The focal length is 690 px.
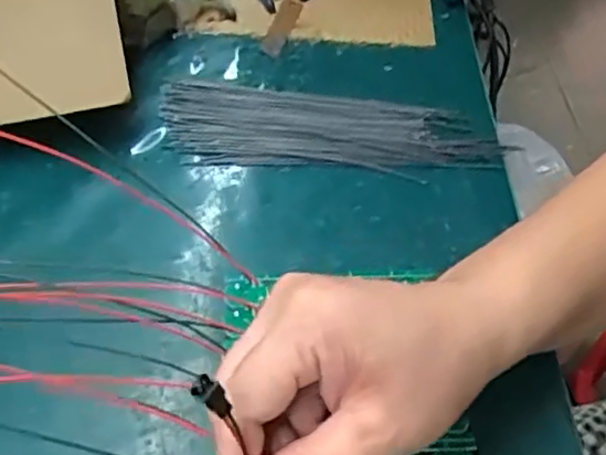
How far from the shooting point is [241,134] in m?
0.469

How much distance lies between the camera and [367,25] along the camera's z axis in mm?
582

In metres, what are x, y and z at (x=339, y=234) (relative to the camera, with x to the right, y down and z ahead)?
(0.021, 0.004, 0.400)

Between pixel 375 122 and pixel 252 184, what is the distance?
10.2 centimetres

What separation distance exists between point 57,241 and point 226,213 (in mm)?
98

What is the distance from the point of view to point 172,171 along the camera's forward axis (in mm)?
445

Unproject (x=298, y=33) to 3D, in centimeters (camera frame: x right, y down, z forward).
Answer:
(-0.4, -15.9, 56.9)

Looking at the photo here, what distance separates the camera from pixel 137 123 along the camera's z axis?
0.480m

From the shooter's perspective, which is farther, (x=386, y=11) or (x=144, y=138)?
(x=386, y=11)

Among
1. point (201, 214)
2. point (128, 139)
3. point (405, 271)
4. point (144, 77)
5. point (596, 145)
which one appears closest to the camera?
point (405, 271)

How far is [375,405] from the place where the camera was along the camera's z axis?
24.1cm

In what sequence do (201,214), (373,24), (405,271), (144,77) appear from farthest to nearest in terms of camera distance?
(373,24) → (144,77) → (201,214) → (405,271)

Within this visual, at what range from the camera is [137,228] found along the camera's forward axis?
1.335 feet

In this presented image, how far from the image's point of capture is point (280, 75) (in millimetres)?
531

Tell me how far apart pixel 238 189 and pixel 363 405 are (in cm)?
21.3

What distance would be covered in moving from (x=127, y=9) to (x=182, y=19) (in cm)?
5.4

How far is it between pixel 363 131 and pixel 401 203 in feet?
0.233

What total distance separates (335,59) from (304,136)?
113mm

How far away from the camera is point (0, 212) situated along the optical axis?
42.1 cm

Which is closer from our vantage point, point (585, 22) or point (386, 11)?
point (386, 11)

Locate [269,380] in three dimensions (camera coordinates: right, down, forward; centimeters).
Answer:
(-1.1, 5.3, 24.0)

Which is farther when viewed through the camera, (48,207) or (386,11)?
(386,11)

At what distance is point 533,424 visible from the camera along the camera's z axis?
0.307m
